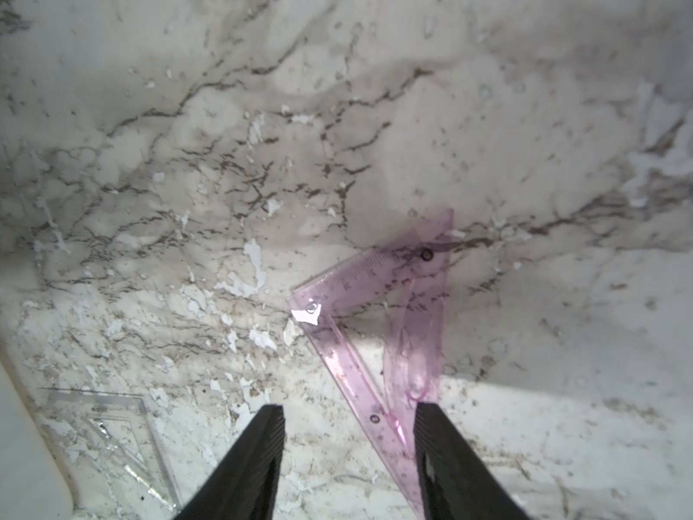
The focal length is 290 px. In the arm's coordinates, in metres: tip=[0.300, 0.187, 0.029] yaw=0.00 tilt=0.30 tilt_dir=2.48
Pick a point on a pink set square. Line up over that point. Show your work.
Pink set square: at (387, 324)
Where the gripper would land: (357, 374)
Error right in the picture ≈ 0.011 m
Error up in the picture ≈ 0.023 m
Picture right, in the arm's axes = (cos(yaw), sin(yaw)) = (cos(0.00), sin(0.00)) = (1.000, 0.000)
Picture up, in the arm's axes = (-sin(yaw), cos(yaw)) = (0.000, 1.000)
Move = error right · picture right + error up · picture up = 0.011 · (1.000, 0.000) + 0.023 · (0.000, 1.000) = (0.011, 0.023) m
New position = tip + move = (0.300, 0.187) + (0.011, 0.023) = (0.311, 0.210) m
Distance to move = √(0.011² + 0.023²) = 0.025 m
Lined up before moving (within 0.02 m)? 0.025 ≥ 0.02, so no
